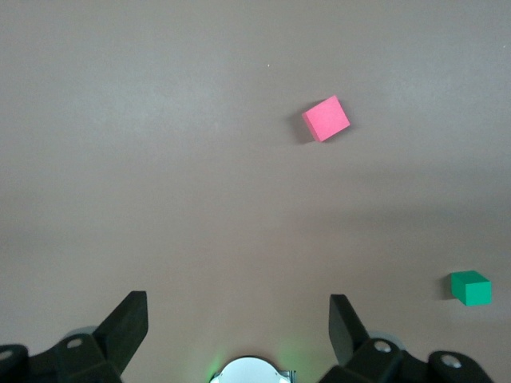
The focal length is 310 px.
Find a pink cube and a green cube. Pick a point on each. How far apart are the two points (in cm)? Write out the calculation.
Pink cube: pixel (325, 120), depth ≈ 54.5 cm
Green cube: pixel (471, 287), depth ≈ 60.9 cm
Difference across the image ≈ 44.0 cm
Depth difference = 60.9 - 54.5 = 6.4 cm
Total distance = sqrt(difference across the image^2 + depth difference^2) = sqrt(44.0^2 + 6.4^2) = 44.5 cm
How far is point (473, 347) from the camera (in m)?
0.693
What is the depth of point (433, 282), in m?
0.664
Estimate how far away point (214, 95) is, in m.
0.598
